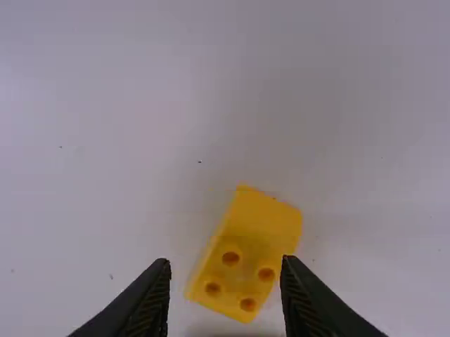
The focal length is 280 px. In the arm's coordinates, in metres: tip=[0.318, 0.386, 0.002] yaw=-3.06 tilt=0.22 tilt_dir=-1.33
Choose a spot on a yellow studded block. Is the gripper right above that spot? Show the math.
Yellow studded block: at (244, 255)
Going straight down, the gripper lands at: (229, 248)
Gap right in the picture ≈ 0.007 m
Gap up in the picture ≈ -0.004 m
Picture right, in the arm's axes = (cos(yaw), sin(yaw)) = (cos(-3.06), sin(-3.06)) = (-0.997, -0.082)
Picture up, in the arm's axes = (-sin(yaw), cos(yaw)) = (0.082, -0.997)
Move = gap right · picture right + gap up · picture up = 0.007 · (-0.997, -0.082) + (-0.004) · (0.082, -0.997) = (-0.007, 0.003) m
New position = tip + move = (0.318, 0.386) + (-0.007, 0.003) = (0.311, 0.389) m
Length of the move = √((-0.007)² + 0.003²) = 0.008 m
Lined up (within 0.02 m)? 0.008 < 0.02, so yes
